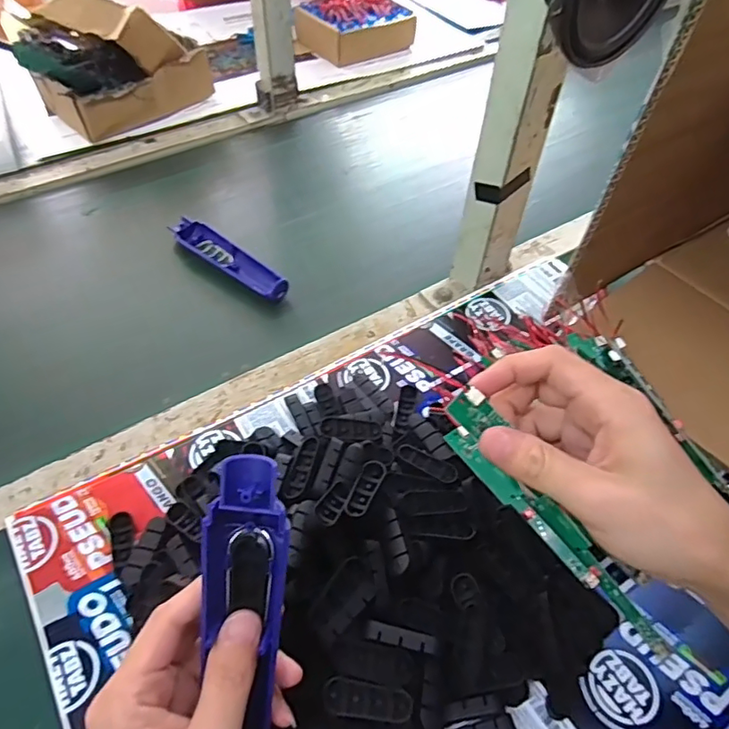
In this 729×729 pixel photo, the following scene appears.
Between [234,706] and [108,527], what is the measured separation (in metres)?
0.20

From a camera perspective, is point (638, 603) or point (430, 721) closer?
point (430, 721)

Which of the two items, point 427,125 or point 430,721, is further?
point 427,125

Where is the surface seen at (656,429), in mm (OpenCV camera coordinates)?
(135, 30, 259)

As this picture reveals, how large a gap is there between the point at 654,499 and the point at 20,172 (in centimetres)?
80.0

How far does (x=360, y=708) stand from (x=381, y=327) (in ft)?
1.10

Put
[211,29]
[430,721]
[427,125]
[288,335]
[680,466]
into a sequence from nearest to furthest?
[680,466] < [430,721] < [288,335] < [427,125] < [211,29]

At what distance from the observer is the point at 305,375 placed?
20.13 inches

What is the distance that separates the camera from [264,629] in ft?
0.87

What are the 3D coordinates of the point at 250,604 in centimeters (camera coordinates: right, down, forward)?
(-5.6, 11.6, 26.9)

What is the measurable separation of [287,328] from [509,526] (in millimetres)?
310

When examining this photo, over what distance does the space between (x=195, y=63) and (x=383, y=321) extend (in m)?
0.51

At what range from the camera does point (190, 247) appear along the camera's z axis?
0.61 metres

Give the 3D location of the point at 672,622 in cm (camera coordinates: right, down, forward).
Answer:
(20.5, 17.2, 37.7)

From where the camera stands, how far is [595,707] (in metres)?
0.35

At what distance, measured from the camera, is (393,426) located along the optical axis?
0.46 m

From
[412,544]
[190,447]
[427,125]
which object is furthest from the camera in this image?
[427,125]

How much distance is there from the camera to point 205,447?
0.45 m

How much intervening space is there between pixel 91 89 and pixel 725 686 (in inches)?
35.93

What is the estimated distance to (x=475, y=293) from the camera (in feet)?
1.87

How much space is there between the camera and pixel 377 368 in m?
0.51

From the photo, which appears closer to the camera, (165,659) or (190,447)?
(165,659)

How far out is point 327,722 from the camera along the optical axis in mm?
309
